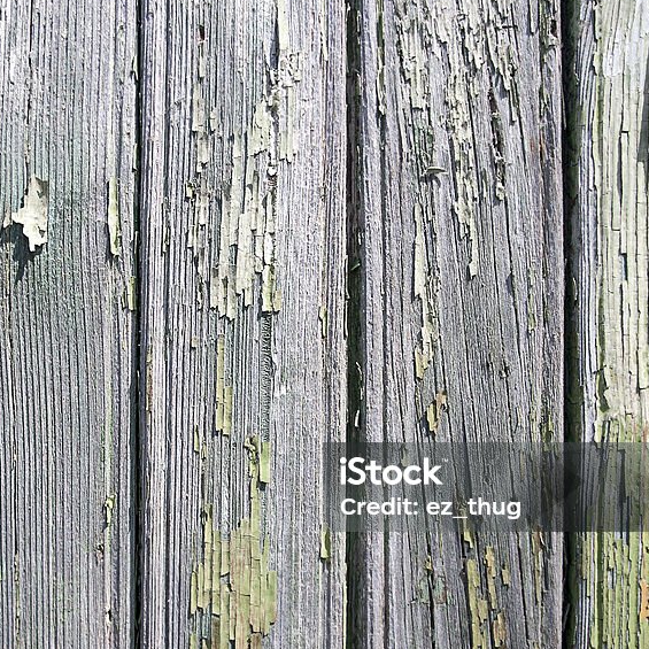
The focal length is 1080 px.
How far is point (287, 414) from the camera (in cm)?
50.2
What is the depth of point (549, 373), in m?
0.500
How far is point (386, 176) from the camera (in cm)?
50.3
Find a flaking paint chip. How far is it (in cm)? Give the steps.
Position in the image: (33, 214)
Edges: (32, 252), (35, 176)
Size in the image = sqrt((35 - 32)^2 + (252 - 176)^2) = 76 px
Actual size: about 3.5 cm
Depth = focal length * actual size / size in the image = 1080 * 3.5 / 76 = 49.7 cm
